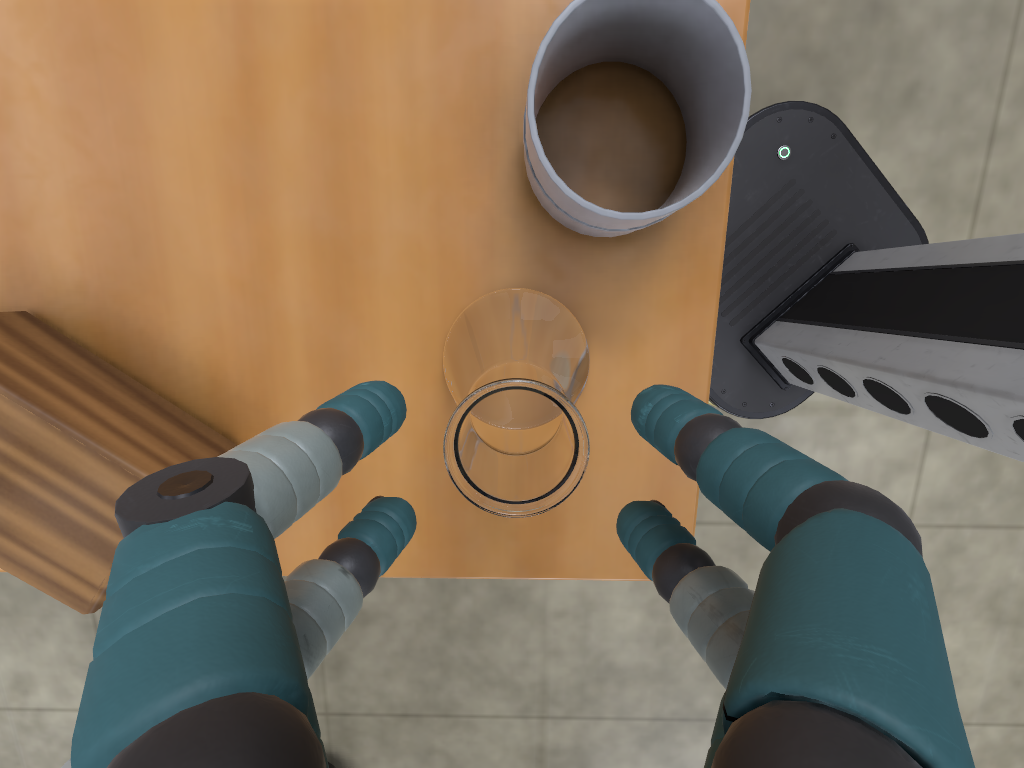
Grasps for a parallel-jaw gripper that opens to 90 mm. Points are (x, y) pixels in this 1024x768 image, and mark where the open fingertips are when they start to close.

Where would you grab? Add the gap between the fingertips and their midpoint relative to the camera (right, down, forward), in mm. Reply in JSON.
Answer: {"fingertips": [[422, 417], [609, 417]], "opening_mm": 61, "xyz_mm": [1, 11, 143]}

